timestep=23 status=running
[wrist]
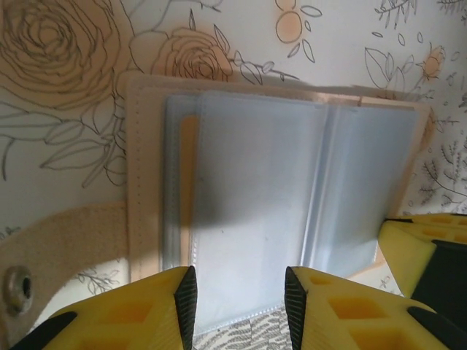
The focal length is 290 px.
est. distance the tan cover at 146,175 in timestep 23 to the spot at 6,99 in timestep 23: 4.3 cm
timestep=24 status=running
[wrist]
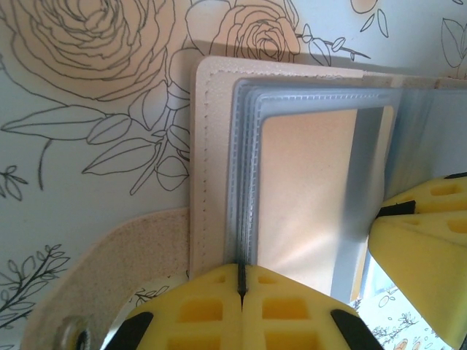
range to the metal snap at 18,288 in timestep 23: 8.4 cm
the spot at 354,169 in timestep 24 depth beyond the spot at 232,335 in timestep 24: 4.6 cm
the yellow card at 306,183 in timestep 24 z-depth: 9.2 cm
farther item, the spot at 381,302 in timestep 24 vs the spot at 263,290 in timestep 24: the spot at 381,302 in timestep 24
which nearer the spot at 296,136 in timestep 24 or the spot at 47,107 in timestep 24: the spot at 47,107 in timestep 24
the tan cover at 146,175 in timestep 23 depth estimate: 9.8 cm
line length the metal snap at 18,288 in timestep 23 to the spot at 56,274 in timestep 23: 1.0 cm
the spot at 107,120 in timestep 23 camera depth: 8.8 cm
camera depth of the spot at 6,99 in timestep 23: 7.5 cm
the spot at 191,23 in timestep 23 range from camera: 9.2 cm
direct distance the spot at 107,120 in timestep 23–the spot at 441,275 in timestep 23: 15.7 cm
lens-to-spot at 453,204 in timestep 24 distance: 10.1 cm
